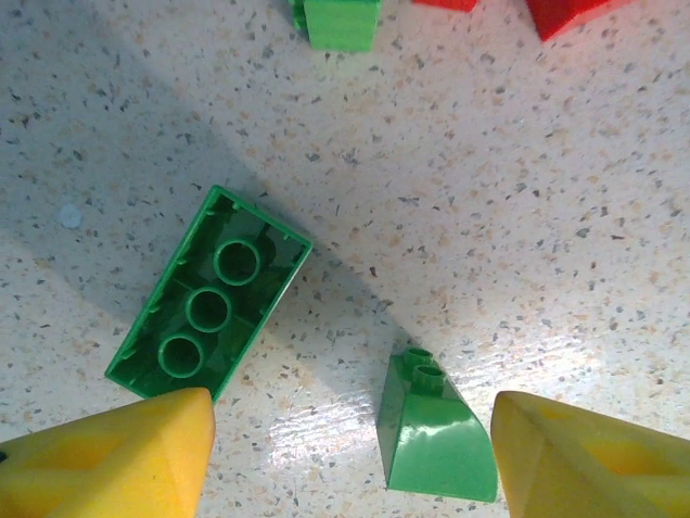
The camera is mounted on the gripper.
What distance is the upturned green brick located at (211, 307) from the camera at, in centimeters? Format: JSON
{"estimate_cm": 12.9}
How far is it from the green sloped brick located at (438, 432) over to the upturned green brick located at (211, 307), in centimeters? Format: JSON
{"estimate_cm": 7.5}
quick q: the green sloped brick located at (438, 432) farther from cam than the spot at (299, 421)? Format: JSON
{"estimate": false}
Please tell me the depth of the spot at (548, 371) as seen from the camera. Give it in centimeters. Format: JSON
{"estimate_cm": 14.6}
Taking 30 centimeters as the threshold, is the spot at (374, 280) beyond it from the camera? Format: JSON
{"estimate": false}
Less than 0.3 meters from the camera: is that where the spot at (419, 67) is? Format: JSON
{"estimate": true}
